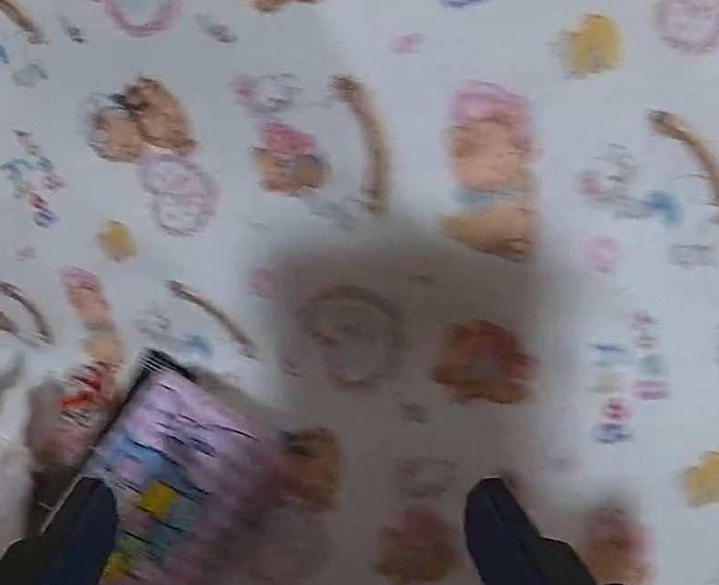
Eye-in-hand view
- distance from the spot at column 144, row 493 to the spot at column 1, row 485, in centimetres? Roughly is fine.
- Roughly 7 cm in a straight line.
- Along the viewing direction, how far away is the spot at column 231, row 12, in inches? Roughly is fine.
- It's roughly 5 in from the lens.
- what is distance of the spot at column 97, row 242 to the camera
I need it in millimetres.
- 187 mm.
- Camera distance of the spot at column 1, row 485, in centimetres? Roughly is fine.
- 17 cm or so.
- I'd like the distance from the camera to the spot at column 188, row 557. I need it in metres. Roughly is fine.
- Roughly 0.14 m from the viewpoint.
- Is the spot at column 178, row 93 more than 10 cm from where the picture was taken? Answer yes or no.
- Yes
